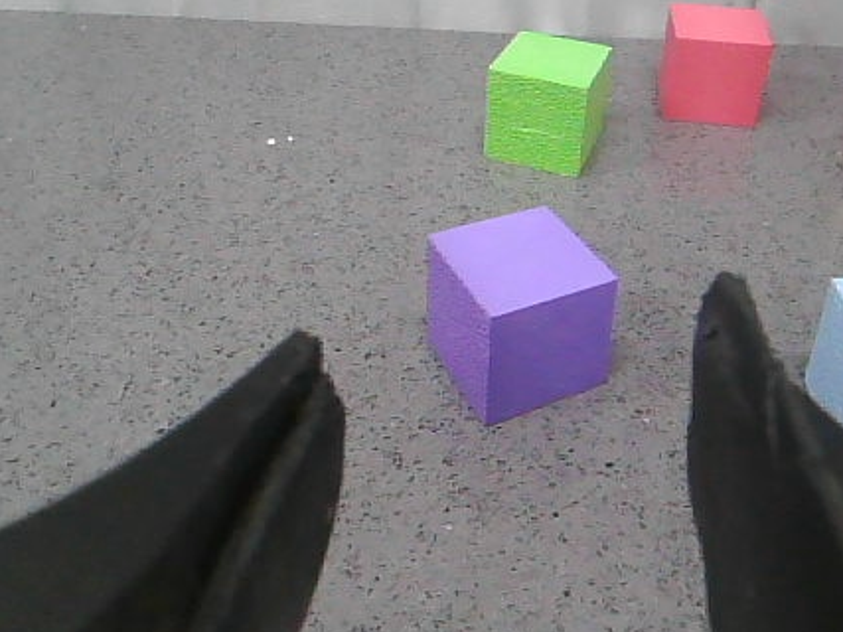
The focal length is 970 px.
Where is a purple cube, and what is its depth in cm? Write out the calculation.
Location: (522, 297)
Opposite edges: (491, 219), (556, 398)
Apparent span = sqrt((556 - 491)**2 + (398 - 219)**2) = 190 px
True span ~ 8.1 cm
Depth = focal length * true span / apparent span = 970 * 8.1 / 190 = 41.4 cm
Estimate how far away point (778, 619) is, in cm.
9.0
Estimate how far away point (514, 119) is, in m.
0.568
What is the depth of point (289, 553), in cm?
9.5
